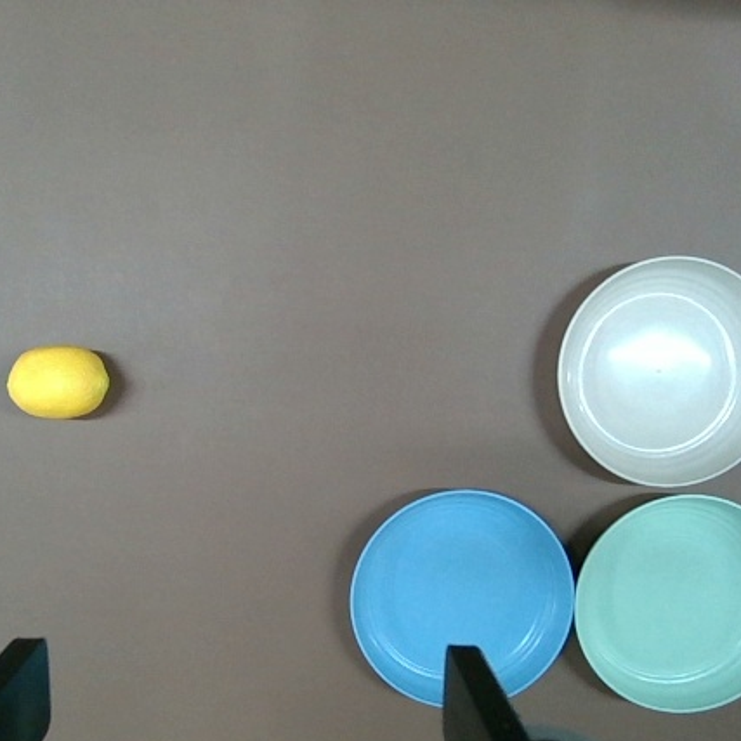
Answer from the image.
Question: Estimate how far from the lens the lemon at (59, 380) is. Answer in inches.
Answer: 21.8 inches

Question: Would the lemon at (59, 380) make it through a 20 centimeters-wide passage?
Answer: Yes

